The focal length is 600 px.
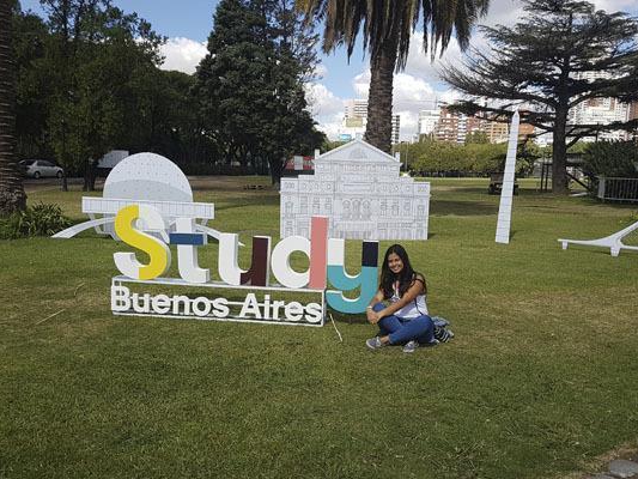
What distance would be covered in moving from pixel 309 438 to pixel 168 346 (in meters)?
2.13

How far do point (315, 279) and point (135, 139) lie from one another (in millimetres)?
25399

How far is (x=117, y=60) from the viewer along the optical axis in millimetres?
25975

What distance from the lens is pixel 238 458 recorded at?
133 inches

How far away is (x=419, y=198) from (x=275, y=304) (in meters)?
7.68

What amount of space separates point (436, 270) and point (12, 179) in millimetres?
8432

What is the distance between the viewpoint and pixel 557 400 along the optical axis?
171 inches

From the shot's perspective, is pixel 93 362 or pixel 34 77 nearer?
pixel 93 362

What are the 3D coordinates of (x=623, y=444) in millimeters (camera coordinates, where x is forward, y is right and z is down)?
(3689, 1874, 1265)

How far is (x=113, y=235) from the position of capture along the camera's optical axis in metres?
11.4

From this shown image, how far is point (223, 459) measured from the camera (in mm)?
3355

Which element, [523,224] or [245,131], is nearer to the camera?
[523,224]

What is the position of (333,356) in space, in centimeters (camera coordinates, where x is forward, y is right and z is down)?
(516, 12, 101)

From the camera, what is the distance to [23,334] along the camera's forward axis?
5536mm

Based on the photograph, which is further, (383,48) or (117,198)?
(383,48)

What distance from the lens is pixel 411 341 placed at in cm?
536

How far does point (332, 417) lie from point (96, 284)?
4779mm

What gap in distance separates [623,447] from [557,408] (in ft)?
1.86

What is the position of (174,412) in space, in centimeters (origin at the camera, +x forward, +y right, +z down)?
(393, -95, 114)

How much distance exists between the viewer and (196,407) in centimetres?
402

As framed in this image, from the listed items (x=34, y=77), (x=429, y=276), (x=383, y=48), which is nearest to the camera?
(x=429, y=276)

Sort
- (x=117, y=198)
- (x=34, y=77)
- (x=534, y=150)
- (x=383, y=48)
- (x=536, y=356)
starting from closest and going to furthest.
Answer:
(x=536, y=356)
(x=117, y=198)
(x=383, y=48)
(x=34, y=77)
(x=534, y=150)

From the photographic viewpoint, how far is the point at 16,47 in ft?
90.1
